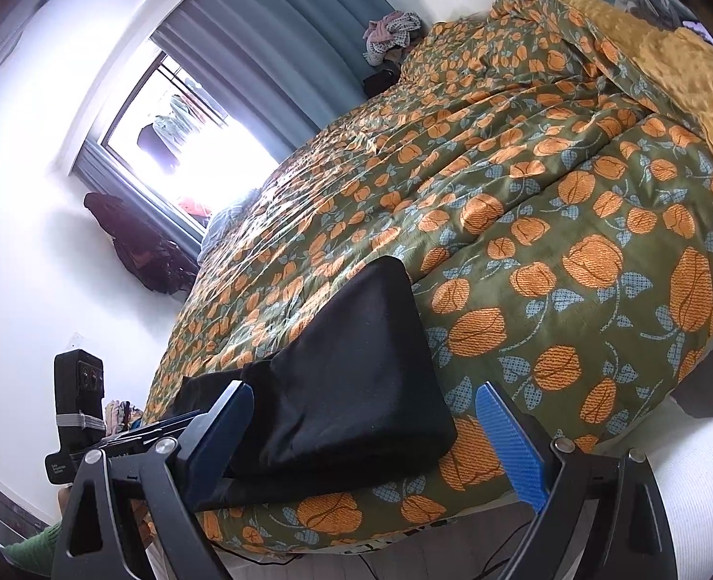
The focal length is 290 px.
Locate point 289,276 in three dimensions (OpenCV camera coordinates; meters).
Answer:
(-0.114, -0.023, 0.488)

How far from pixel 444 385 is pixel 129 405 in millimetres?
2049

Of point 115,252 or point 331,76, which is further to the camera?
point 115,252

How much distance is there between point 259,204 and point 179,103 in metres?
2.376

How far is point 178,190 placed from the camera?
274.9 centimetres

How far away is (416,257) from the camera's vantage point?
0.280 metres

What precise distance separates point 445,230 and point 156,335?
2.659m

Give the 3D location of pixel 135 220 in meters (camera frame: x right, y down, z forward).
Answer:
(-1.998, -0.651, 2.029)

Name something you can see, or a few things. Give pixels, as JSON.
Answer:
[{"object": "window", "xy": [183, 124]}, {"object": "yellow textured blanket", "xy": [681, 67]}]

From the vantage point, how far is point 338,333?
231mm

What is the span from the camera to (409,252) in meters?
0.291

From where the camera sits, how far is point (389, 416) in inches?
5.78

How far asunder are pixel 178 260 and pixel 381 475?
276.9cm

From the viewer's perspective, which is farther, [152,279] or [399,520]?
[152,279]

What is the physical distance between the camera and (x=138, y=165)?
2329 mm

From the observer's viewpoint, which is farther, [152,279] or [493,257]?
[152,279]

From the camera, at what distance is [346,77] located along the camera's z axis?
184.7cm

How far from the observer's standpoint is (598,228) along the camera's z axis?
16.2cm
